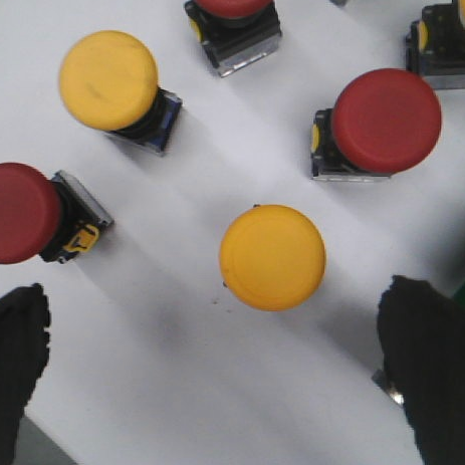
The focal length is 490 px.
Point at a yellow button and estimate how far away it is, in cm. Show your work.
Pixel: (108, 78)
Edges: (59, 80), (158, 80)
Size in the image = 158 - 59 = 99 px
True size ≈ 3.7 cm
Distance = focal length · true size / size in the image = 490 · 3.7 / 99 = 18.3 cm
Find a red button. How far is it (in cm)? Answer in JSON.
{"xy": [8, 214], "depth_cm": 18.3}
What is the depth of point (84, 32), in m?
0.264
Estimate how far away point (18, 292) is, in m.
0.100
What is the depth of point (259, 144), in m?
0.253
